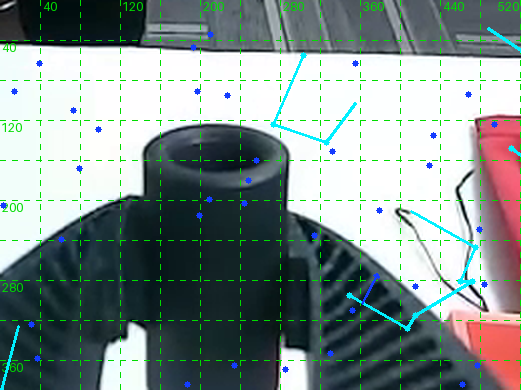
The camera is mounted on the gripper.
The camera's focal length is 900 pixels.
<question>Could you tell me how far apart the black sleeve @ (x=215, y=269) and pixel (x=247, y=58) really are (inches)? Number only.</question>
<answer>16.0</answer>
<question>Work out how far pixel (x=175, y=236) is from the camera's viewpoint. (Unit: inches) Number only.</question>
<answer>4.9</answer>
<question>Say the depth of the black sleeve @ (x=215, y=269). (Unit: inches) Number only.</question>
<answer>5.0</answer>
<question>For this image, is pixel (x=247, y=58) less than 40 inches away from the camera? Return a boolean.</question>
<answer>true</answer>
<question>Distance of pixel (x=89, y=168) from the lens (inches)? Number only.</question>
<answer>17.9</answer>
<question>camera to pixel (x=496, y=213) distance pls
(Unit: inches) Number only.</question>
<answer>18.8</answer>
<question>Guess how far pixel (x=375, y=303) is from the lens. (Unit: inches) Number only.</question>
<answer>4.5</answer>
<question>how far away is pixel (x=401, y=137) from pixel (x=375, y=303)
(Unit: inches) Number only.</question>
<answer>15.5</answer>
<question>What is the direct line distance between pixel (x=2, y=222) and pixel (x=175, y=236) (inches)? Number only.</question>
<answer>12.7</answer>
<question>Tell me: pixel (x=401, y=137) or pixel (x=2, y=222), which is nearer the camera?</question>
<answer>pixel (x=2, y=222)</answer>
